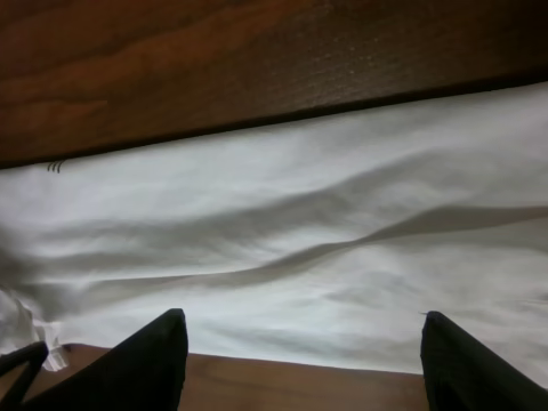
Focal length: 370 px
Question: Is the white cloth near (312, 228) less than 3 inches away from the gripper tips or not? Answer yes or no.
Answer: No

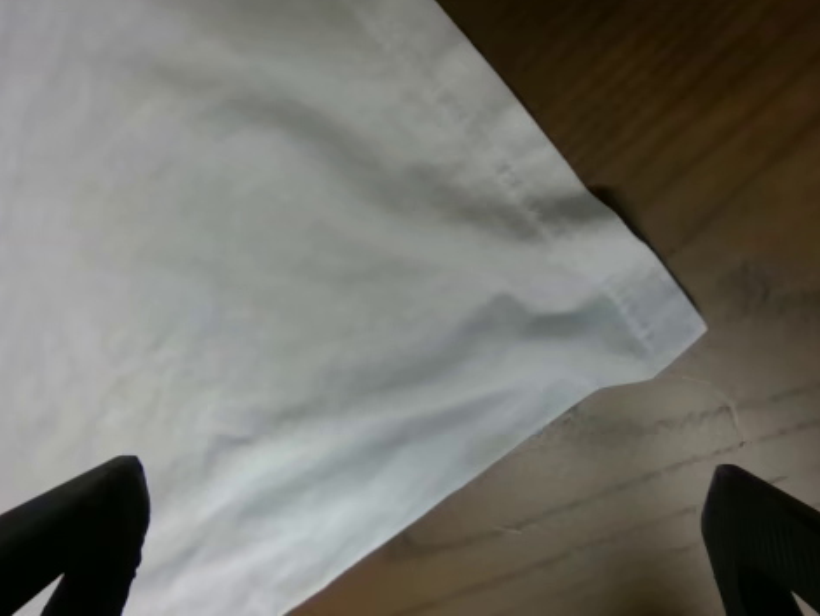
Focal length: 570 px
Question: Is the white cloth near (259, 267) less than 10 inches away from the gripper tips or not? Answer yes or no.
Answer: Yes

